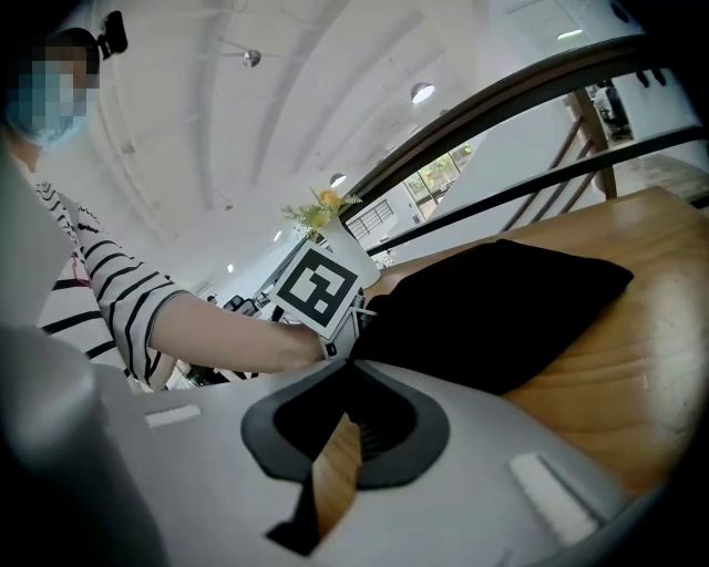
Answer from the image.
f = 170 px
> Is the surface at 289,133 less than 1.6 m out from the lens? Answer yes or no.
No.
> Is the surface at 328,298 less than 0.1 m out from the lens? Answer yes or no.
No.
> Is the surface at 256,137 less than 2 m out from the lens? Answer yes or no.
No.
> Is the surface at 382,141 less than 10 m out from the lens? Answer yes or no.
Yes.
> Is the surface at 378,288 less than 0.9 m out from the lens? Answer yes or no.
Yes.
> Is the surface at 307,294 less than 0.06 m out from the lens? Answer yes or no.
No.
